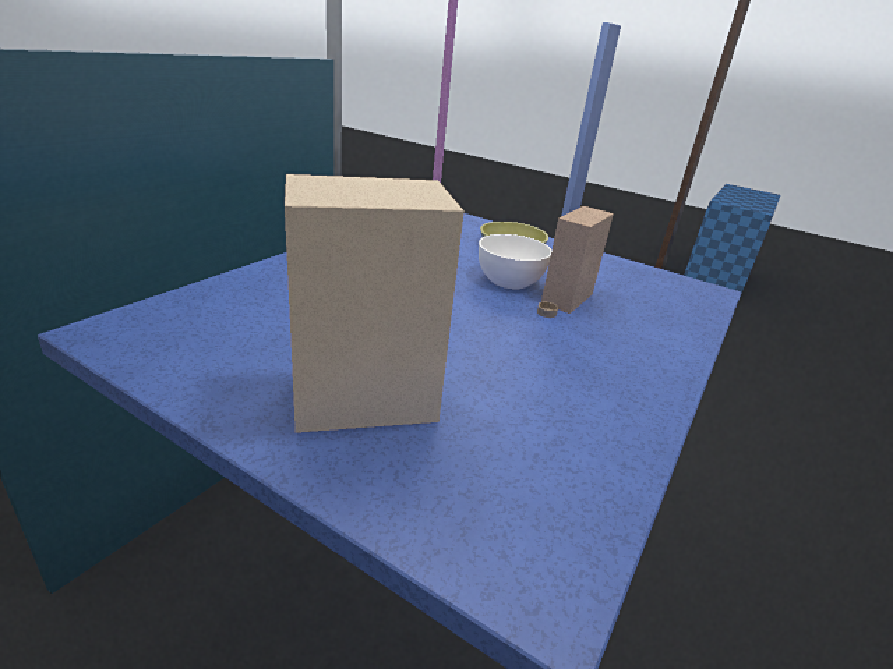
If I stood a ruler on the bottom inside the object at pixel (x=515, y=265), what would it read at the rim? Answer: About 6.1 centimeters.
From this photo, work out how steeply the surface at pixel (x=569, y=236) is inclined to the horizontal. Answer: About 90°.
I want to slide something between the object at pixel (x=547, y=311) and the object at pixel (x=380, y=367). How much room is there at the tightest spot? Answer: About 25.5 centimeters.
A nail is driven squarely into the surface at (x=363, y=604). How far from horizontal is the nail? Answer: About 90°.
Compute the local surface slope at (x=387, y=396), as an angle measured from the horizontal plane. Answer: About 90°.
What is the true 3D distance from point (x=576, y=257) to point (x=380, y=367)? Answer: About 41.1 centimeters.
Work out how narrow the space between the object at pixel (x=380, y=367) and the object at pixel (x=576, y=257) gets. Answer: About 29.3 centimeters.
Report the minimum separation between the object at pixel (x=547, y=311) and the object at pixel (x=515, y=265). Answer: About 5.6 centimeters.
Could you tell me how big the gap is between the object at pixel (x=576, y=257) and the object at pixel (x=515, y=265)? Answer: About 2.0 centimeters.
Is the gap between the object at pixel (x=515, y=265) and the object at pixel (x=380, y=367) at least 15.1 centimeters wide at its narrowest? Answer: Yes.
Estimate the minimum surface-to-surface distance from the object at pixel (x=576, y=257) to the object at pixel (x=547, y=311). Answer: About 1.0 centimeters.
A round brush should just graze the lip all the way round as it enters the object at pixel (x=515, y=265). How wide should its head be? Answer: About 12.0 centimeters.
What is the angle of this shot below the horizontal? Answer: About 29°.
